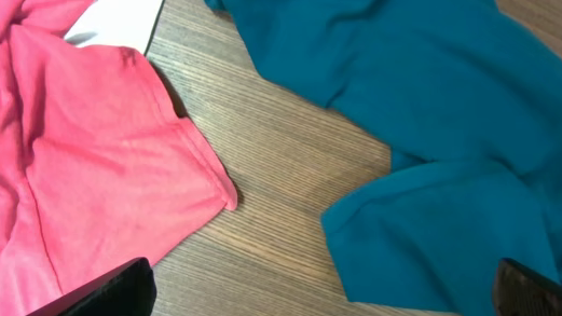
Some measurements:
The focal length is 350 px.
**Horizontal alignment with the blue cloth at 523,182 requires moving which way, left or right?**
right

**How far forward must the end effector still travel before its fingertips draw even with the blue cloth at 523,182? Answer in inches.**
6.9

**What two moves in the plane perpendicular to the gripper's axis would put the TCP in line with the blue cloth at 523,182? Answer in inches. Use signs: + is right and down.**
(6.4, 3.0)

